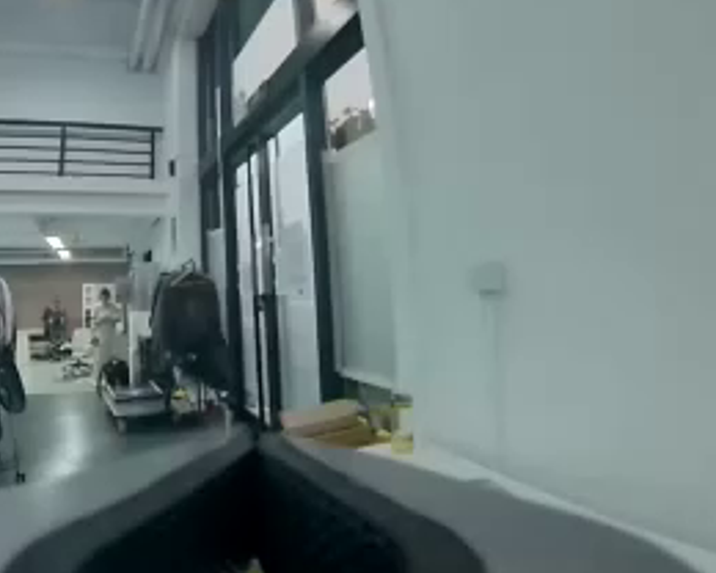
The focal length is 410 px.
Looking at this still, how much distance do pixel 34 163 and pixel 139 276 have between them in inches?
82.30

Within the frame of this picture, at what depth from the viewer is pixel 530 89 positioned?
3.050ft

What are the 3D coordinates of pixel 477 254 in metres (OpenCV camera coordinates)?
(0.321, -0.080, 1.127)

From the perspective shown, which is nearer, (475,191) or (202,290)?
(475,191)

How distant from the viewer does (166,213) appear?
16.127 feet

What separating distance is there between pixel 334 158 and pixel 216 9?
3.255 m

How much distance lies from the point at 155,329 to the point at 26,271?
3580mm

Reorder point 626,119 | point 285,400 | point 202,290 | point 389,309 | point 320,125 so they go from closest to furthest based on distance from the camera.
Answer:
point 626,119 < point 389,309 < point 320,125 < point 285,400 < point 202,290

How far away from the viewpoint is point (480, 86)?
1.045 m

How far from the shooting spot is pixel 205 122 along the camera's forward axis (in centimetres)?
435.7

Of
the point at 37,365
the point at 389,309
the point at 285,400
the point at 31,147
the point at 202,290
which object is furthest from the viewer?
the point at 37,365

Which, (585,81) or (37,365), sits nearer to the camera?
(585,81)

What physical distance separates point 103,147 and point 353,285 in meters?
4.514

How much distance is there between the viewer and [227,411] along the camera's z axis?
11.724 feet

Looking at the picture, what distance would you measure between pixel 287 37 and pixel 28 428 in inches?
166.03

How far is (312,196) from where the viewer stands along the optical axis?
2304mm

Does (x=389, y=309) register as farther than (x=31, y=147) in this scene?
No

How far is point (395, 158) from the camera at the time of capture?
1.331 m

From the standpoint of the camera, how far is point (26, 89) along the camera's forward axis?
4063mm

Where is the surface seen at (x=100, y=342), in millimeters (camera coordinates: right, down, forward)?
(-3259, 822, 4718)

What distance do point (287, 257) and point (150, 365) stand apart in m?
2.581

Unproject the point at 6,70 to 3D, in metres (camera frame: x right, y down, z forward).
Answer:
(-4.740, -2.919, 3.918)

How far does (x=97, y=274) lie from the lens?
554.8 centimetres
